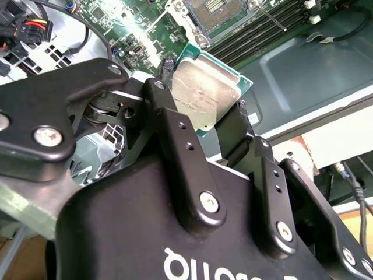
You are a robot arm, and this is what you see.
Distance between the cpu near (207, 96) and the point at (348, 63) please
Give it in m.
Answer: Roughly 0.167 m.
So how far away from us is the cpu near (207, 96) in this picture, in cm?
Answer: Roughly 14.7 cm.
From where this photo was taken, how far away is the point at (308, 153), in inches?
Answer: Roughly 17.5 in.
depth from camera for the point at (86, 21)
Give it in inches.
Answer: Roughly 11.2 in.
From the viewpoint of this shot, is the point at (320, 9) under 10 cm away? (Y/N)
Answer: N.
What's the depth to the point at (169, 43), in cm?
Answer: Roughly 30.1 cm.
